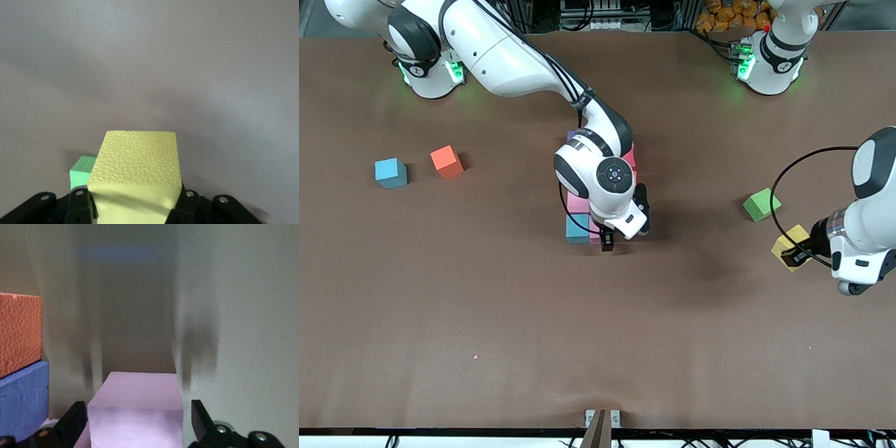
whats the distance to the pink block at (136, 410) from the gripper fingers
2.0 inches
